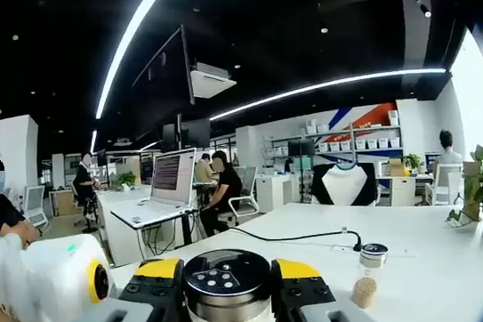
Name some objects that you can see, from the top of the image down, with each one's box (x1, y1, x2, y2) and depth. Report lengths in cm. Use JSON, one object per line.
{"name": "black hanging monitor", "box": [181, 118, 210, 149], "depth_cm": 205.4}
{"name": "white storage bucket", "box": [356, 139, 366, 150], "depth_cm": 378.3}
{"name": "white storage bucket", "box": [341, 141, 351, 151], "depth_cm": 413.3}
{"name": "laptop", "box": [114, 149, 197, 229], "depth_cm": 80.9}
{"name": "black and white chair", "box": [311, 163, 378, 205], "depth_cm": 99.3}
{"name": "white office chair", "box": [219, 167, 260, 225], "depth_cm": 237.3}
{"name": "green potted plant", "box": [117, 171, 135, 186], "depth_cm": 287.0}
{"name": "small glass spice jar", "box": [350, 244, 388, 309], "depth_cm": 21.2}

